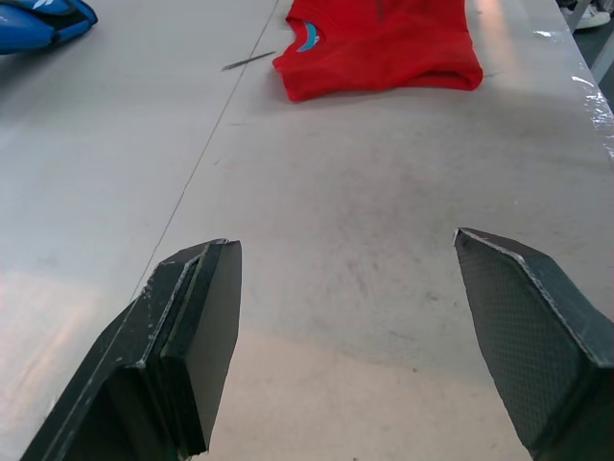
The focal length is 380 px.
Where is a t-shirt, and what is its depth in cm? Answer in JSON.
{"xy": [380, 48], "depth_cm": 43.6}
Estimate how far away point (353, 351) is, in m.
0.232
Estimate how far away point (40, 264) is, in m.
0.299
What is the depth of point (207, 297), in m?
0.069
